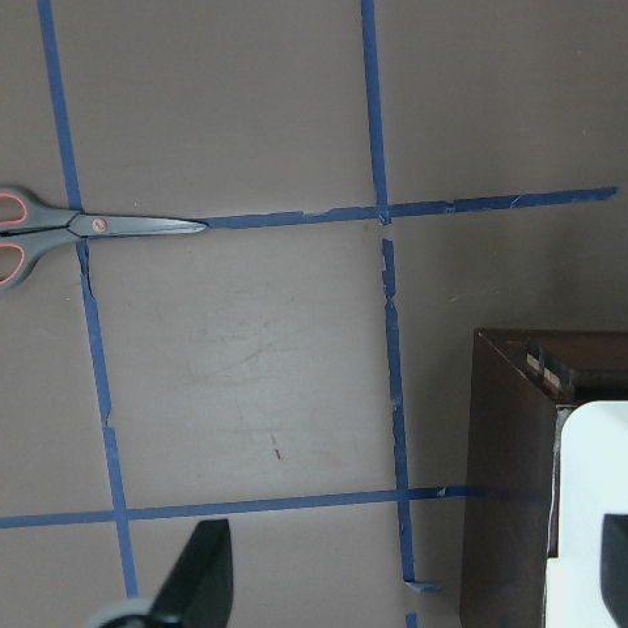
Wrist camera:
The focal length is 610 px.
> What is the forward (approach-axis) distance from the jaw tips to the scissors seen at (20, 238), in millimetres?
328
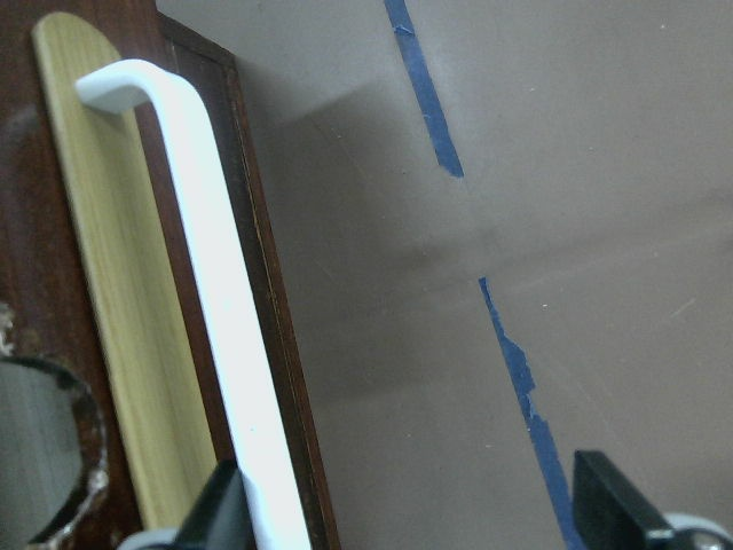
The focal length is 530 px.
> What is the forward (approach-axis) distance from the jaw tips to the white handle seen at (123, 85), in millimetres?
9
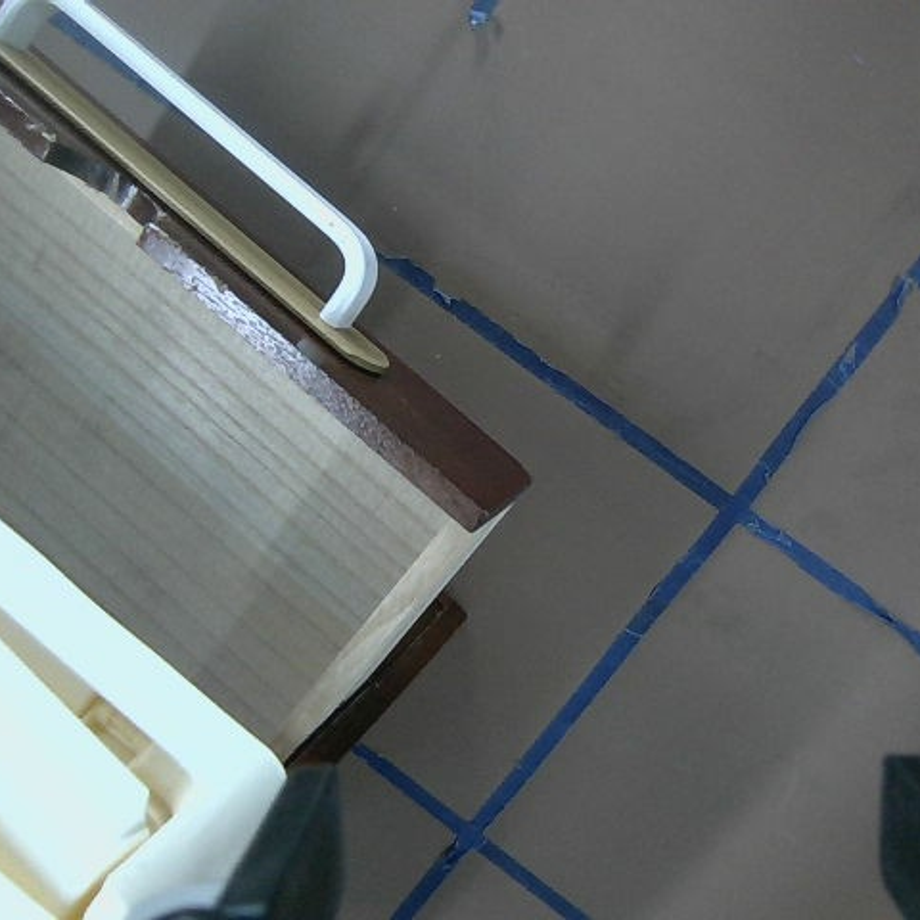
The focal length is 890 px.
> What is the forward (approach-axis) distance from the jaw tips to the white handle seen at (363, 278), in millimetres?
150
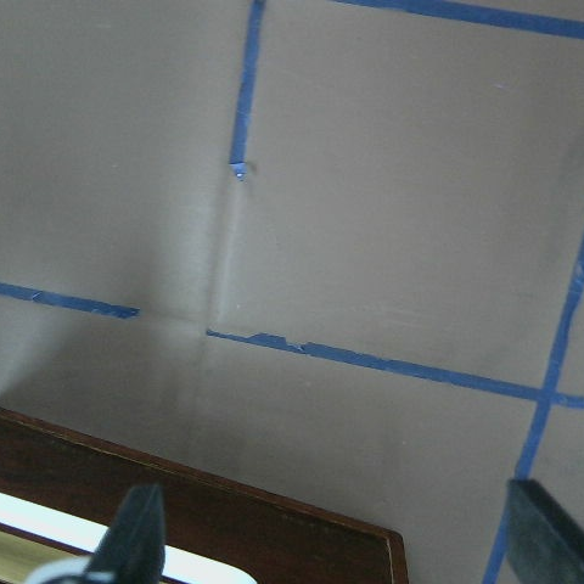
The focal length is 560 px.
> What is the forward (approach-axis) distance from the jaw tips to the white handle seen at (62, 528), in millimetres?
116
